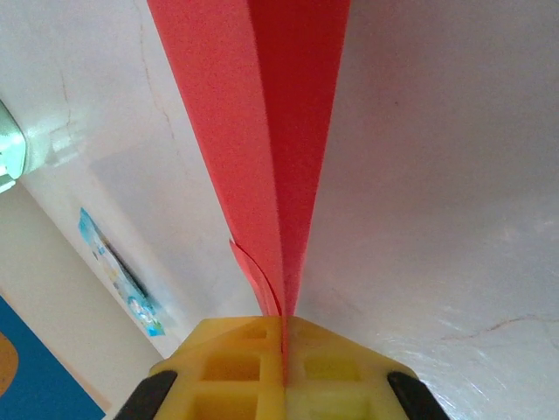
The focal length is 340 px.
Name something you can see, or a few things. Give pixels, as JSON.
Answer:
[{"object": "red paper plane", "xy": [271, 131]}]

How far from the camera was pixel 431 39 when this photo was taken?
2.92 inches

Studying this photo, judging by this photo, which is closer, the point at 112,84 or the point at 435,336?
the point at 435,336

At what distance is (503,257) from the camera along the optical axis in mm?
91

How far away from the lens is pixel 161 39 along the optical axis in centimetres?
13.1

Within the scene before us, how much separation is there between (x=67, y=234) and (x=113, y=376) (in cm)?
28.6

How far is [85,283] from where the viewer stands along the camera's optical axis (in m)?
0.650

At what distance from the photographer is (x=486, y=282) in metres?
0.099

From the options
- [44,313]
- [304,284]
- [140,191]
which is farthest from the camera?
[44,313]

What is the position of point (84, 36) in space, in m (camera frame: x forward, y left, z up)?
(0.170, 0.097, 0.087)

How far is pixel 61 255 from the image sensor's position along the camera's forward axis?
2.097ft

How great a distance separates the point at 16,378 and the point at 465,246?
72.9cm

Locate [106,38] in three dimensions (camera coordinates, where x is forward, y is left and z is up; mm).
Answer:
(158, 80, 80)

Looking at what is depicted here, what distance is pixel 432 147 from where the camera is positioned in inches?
3.44

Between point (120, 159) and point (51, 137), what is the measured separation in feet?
0.444

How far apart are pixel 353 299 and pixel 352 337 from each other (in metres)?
0.029

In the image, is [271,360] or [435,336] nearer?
[271,360]

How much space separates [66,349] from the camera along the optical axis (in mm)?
612
